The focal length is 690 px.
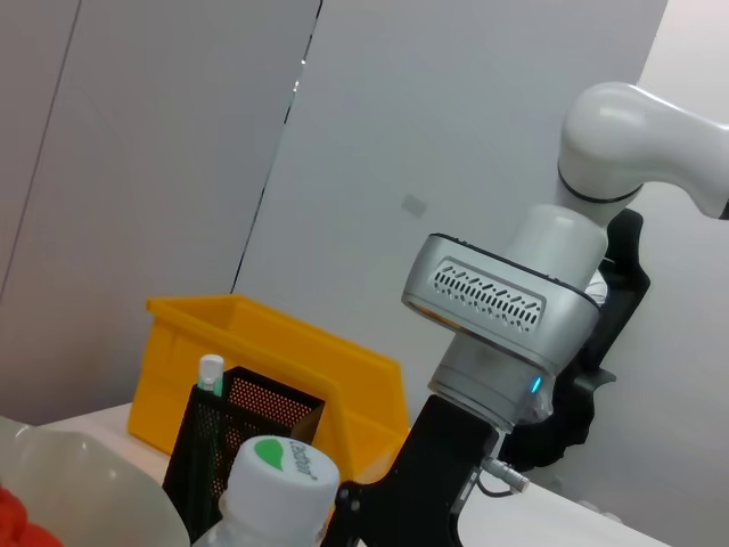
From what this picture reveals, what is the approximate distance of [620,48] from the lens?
80.8cm

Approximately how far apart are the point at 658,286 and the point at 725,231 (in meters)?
0.285

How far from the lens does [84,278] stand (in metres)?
0.635

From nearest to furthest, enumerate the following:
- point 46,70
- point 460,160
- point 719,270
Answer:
1. point 46,70
2. point 460,160
3. point 719,270

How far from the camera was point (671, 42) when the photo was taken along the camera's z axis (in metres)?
2.231

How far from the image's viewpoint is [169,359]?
0.562 m

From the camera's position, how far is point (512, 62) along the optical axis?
835 mm

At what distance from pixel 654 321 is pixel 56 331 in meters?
2.357

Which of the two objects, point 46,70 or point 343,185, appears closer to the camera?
point 46,70

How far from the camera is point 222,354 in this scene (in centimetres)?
54.0

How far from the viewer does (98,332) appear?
68.1cm

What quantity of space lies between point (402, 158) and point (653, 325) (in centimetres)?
199.3

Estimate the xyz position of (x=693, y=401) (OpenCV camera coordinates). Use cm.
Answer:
(122.8, 45.9, 254.9)

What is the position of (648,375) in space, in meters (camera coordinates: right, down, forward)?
(1.080, 0.368, 2.578)

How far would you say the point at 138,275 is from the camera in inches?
28.06

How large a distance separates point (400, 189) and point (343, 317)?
182 millimetres

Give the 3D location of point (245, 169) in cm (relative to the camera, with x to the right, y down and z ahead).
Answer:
(-13.5, -13.1, 85.2)

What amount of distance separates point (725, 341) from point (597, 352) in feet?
2.312

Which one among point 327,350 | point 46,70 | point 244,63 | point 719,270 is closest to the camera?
point 46,70

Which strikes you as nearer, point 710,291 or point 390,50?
point 390,50

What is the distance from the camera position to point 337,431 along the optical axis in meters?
0.504

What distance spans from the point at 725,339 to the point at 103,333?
239.3 centimetres

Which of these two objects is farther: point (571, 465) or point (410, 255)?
point (571, 465)
